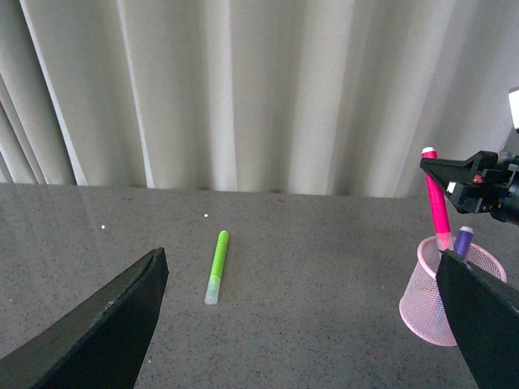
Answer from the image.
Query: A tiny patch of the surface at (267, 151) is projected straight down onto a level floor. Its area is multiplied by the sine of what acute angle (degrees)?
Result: 3
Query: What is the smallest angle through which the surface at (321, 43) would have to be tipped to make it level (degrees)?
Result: 85
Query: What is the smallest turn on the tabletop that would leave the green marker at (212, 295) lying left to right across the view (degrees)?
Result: 87
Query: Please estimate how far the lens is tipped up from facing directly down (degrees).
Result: 58
